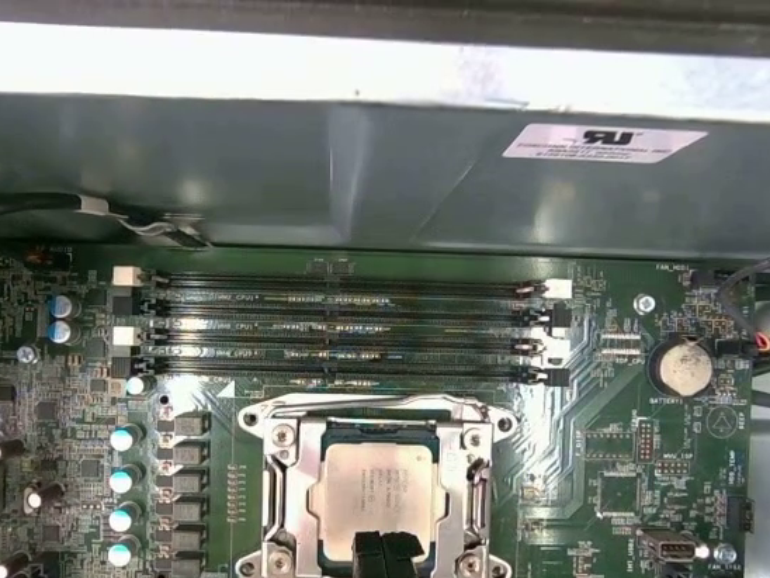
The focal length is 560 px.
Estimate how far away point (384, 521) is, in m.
0.199
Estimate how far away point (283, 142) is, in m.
0.104
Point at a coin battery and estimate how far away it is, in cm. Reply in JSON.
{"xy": [679, 370], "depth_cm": 20.4}
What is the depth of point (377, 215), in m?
0.155
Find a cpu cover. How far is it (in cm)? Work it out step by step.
Pixel: (295, 484)
Edge pixels: (263, 497), (489, 497)
Span in pixels = 489 − 263 = 226 px
Actual span ≈ 8.2 cm
Distance = focal length × actual span / span in pixels = 560 × 8.2 / 226 = 20.3 cm
